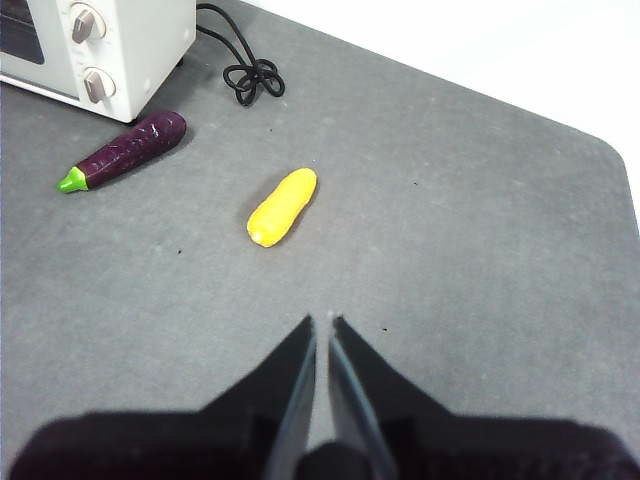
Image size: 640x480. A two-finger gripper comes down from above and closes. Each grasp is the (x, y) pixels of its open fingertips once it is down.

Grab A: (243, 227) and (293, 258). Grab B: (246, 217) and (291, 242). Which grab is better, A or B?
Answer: B

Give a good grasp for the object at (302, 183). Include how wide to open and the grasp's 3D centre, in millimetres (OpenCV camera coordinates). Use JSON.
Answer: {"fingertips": [[259, 193], [310, 227]], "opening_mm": 78, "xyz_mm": [-54, -35, 555]}

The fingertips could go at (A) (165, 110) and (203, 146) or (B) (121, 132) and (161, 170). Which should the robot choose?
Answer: B

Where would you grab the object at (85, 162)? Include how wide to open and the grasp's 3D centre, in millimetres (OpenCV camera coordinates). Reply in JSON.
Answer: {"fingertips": [[117, 133], [162, 170]], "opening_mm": 79, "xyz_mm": [-229, -106, 550]}

